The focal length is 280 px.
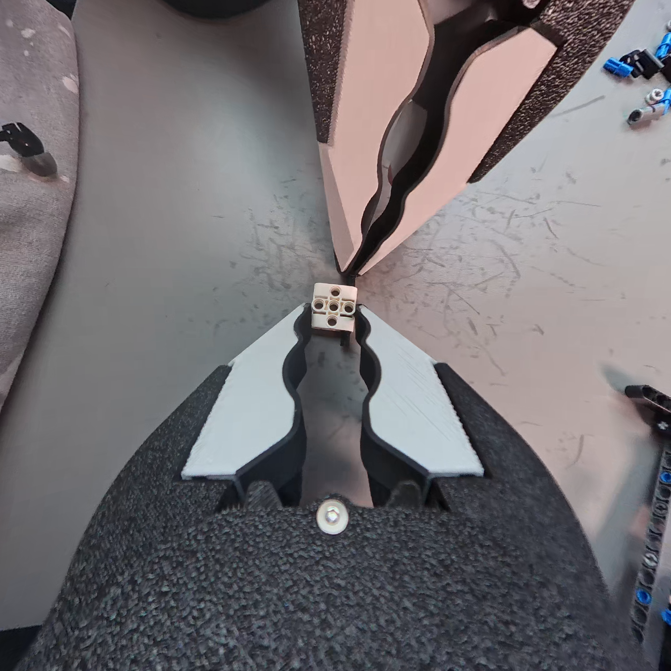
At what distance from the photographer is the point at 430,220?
164 millimetres

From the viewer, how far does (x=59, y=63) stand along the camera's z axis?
153 mm

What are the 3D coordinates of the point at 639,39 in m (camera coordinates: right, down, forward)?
(0.198, -0.193, 0.183)

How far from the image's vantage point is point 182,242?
15.8 cm

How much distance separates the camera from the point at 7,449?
0.141 meters

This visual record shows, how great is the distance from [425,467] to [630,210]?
21.6 centimetres

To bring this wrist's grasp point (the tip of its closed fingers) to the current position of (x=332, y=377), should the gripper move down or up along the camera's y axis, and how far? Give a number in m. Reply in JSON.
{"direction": "down", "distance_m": 0.037}

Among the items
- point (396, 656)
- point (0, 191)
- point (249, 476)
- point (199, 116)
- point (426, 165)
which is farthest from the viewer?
point (199, 116)

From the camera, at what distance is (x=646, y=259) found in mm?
165

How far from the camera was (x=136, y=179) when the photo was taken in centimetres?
16.1

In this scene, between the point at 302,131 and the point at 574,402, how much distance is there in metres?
0.219

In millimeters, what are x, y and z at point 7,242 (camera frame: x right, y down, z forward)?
(-153, -43, 132)

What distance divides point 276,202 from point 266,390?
12.2 centimetres

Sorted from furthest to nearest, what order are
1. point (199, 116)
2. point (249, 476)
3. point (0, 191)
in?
point (199, 116) > point (0, 191) > point (249, 476)

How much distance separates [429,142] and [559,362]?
5.32 inches

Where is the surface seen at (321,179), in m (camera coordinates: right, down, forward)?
(-0.008, -0.091, 0.165)

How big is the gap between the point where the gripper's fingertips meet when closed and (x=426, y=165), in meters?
0.076

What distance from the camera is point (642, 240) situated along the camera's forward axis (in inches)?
6.56

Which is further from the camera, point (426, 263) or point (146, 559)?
point (426, 263)

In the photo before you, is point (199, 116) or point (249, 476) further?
point (199, 116)

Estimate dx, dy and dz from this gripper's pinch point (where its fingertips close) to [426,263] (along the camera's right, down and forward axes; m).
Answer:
(0.052, -0.027, 0.009)

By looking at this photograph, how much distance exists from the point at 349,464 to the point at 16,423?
0.559 ft

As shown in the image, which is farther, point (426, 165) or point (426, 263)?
point (426, 263)

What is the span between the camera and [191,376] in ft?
0.489

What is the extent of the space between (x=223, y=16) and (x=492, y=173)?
7.55 inches

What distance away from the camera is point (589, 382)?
15.6 centimetres

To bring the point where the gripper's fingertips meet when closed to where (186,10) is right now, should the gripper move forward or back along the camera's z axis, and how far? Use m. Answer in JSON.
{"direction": "forward", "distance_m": 0.020}
